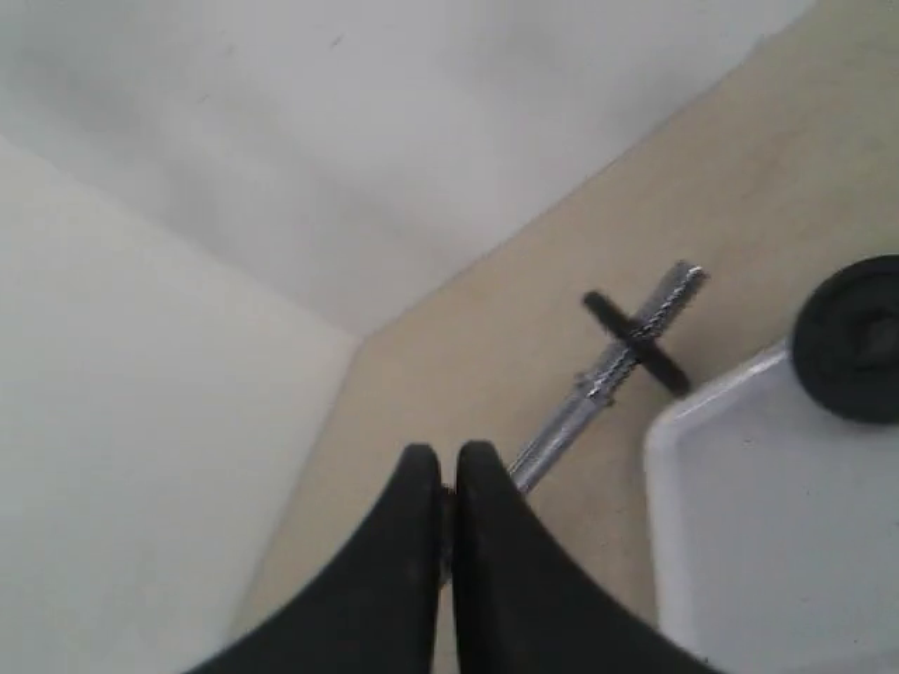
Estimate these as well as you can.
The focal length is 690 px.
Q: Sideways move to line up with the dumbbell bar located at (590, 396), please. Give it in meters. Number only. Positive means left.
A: -0.103
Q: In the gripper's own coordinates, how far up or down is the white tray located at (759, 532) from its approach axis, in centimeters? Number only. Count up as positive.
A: -17.1
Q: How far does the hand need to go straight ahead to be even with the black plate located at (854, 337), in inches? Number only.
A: 9.3
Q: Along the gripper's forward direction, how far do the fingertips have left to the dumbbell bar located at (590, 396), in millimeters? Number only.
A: 321
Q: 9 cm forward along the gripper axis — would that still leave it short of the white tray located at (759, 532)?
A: yes
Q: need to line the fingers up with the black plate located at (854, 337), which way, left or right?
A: right
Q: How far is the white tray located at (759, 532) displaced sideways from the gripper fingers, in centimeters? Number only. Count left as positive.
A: -16.9
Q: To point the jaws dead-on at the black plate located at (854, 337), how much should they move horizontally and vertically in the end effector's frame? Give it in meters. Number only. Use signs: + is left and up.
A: (-0.218, -0.072)
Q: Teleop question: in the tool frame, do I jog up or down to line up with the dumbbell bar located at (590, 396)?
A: down
